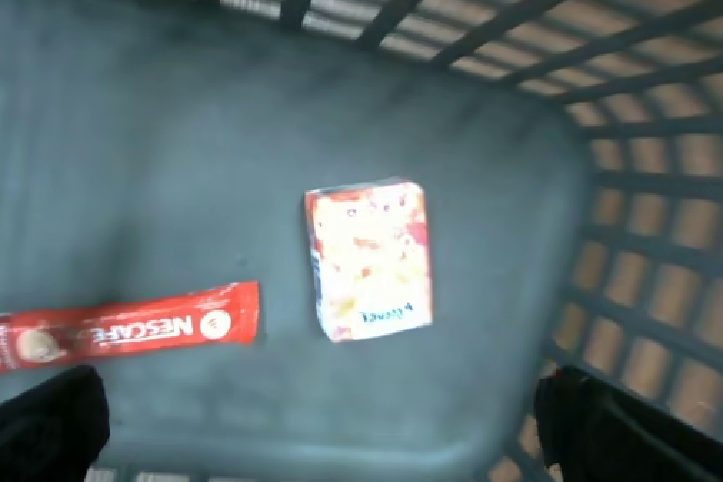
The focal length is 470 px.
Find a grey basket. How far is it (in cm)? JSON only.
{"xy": [670, 182], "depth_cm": 20.2}
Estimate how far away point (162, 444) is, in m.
0.246
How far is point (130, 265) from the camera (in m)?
0.229
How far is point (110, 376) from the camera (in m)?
0.237
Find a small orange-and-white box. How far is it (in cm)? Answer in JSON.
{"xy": [367, 259], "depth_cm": 22.7}
